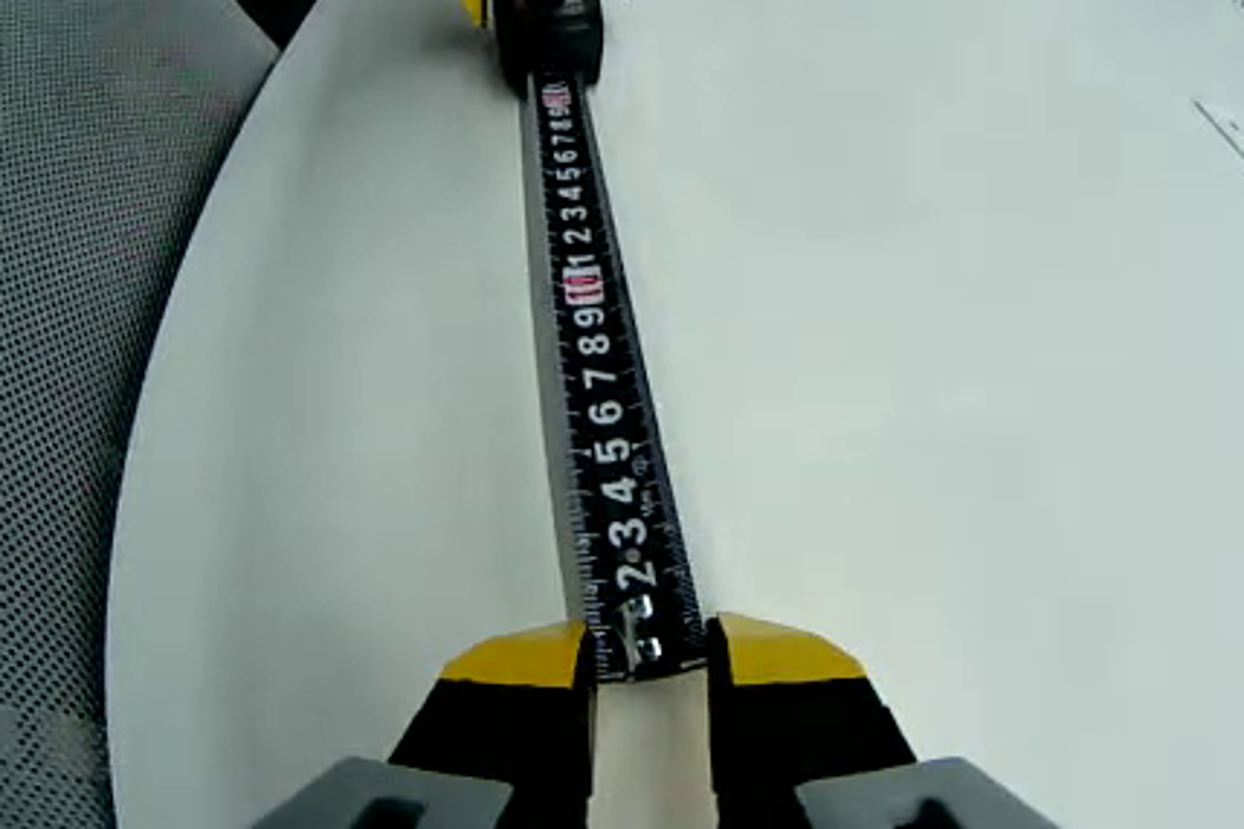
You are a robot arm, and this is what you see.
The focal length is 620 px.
(1) I'm curious how wide the tape measure is. Measure in inches. Use a full sentence.
Solution: The width across the tape measure works out to 0.9 inches.
(2) Checking: how far is the tape measure from my camera right now, in inches? Use a full sentence.
Solution: The tape measure has a depth from the camera of 4.5 inches.
